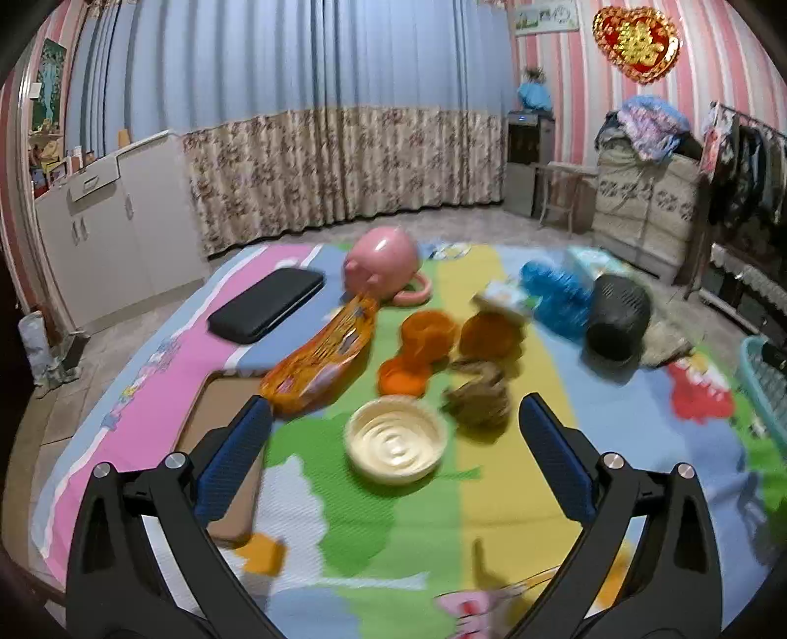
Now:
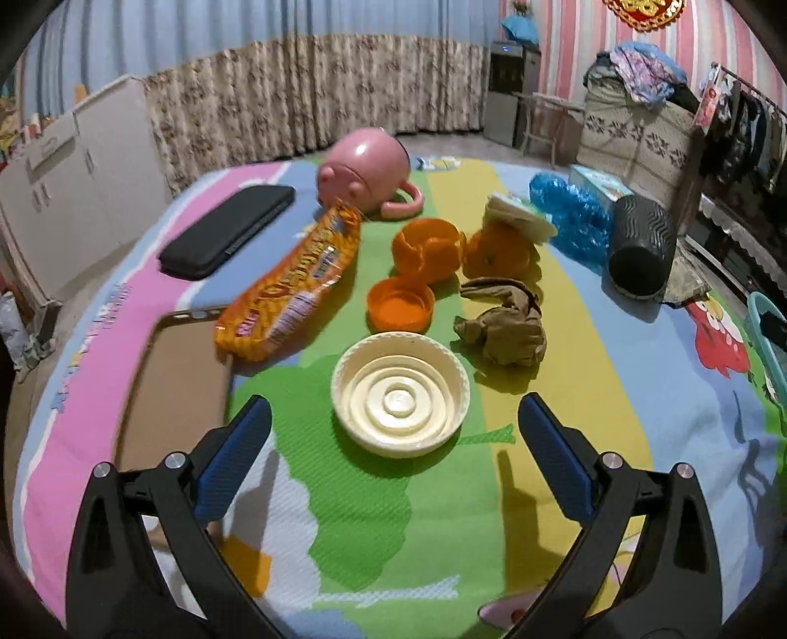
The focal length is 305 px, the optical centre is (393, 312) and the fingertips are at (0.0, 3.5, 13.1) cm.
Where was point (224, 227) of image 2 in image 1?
[264, 303]
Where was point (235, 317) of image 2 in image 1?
[276, 379]
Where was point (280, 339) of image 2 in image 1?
[310, 398]
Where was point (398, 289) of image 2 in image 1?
[401, 366]
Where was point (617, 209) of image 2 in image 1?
[597, 287]
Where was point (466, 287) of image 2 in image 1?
[454, 364]
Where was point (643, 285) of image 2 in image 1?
[616, 353]
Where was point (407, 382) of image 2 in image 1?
[402, 433]
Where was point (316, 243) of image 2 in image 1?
[341, 326]
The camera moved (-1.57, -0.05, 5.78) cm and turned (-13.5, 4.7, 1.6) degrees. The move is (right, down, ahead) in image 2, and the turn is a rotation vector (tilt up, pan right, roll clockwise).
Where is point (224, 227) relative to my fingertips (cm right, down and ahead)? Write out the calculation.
Match in image 1: (264, 303)
Lens distortion: too large to triangulate
Estimated depth ≈ 24.2 cm
Right of the camera ≈ -15.6 cm
Down from the camera ≈ -7.9 cm
From the fingertips = (right, down, depth) − fingertips = (-15.6, -7.9, 24.2) − (0.0, 3.5, 13.1) = (-15.6, -11.4, 11.1) cm
Is that point where the fingertips would close? no
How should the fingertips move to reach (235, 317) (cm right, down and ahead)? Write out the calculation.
Match in image 1: (276, 379)
Lens distortion: too large to triangulate
Estimated depth ≈ 16.3 cm
Right of the camera ≈ -9.3 cm
Down from the camera ≈ 0.3 cm
From the fingertips = (right, down, depth) − fingertips = (-9.3, 0.3, 16.3) − (0.0, 3.5, 13.1) = (-9.3, -3.2, 3.2) cm
Is that point where the fingertips would close? no
